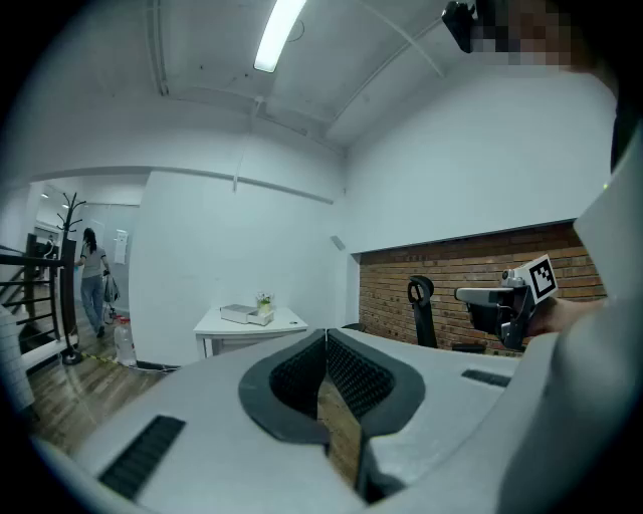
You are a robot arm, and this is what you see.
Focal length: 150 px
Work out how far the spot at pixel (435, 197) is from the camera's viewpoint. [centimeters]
That's 104.6 centimeters.
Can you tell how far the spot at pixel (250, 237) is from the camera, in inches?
That's 60.4 inches.
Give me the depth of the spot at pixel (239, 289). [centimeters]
Roughly 143.6 centimeters.
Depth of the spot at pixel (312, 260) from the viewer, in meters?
It's 1.860 meters away.
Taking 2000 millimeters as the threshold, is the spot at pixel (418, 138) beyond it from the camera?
no
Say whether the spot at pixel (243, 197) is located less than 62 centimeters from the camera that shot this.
no
